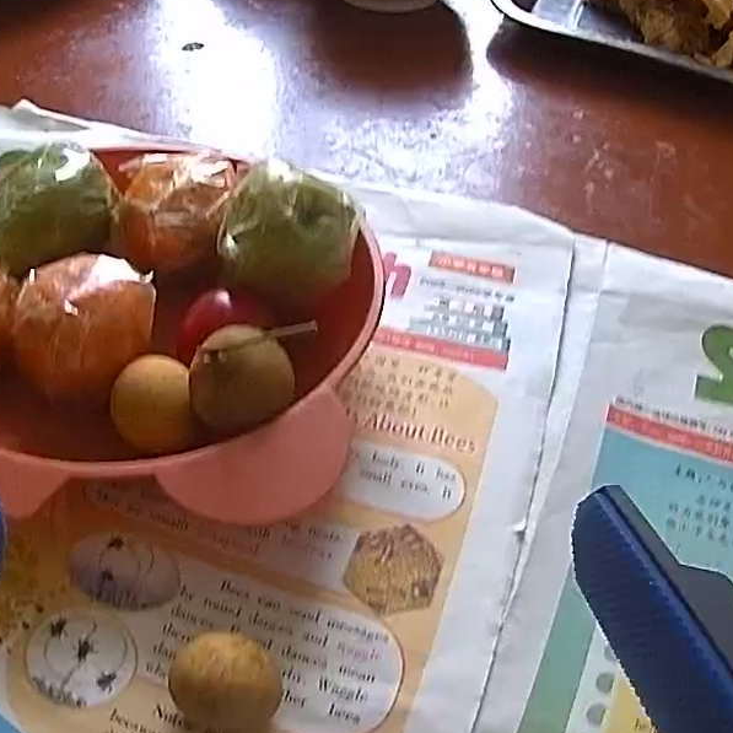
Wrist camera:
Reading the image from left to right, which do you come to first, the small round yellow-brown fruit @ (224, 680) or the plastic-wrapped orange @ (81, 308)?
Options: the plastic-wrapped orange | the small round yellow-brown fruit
the plastic-wrapped orange
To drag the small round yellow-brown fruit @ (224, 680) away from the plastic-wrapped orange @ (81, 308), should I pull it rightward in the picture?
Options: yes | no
yes
